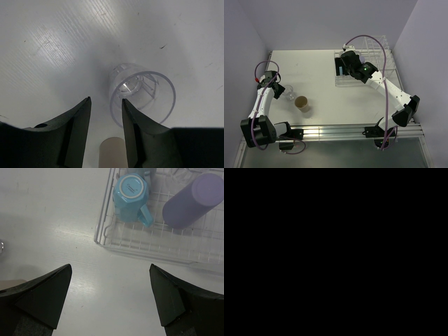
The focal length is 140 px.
<question>If I'm looking through this camera, how far away is the lavender tumbler near [190, 199]?</question>
<answer>249 millimeters</answer>
<question>what is distance of the surface at [107, 258] to the camera</question>
<answer>417 millimeters</answer>
<question>What depth does the camera see the surface at [202, 225] at?</question>
<answer>406 millimeters</answer>
<question>If I'm looking through this camera, how far away is the surface at [114, 207]?</question>
<answer>421 millimeters</answer>
<question>At what distance from the camera does the surface at [144, 198] appear?</question>
<answer>270 millimeters</answer>
